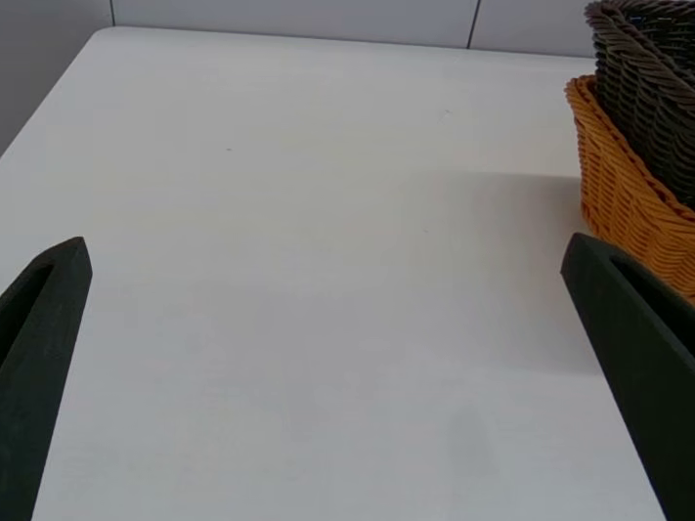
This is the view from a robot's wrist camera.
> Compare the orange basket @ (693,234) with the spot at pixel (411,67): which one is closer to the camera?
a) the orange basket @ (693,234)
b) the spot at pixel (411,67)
a)
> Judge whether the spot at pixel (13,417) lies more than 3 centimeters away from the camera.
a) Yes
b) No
a)
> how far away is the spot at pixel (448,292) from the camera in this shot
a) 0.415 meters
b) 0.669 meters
a)
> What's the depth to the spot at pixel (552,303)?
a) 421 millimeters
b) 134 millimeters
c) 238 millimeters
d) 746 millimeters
a)
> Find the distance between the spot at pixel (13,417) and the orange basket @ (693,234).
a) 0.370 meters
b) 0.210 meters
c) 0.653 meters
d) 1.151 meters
a)
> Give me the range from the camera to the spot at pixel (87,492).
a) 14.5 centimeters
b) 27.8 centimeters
b)
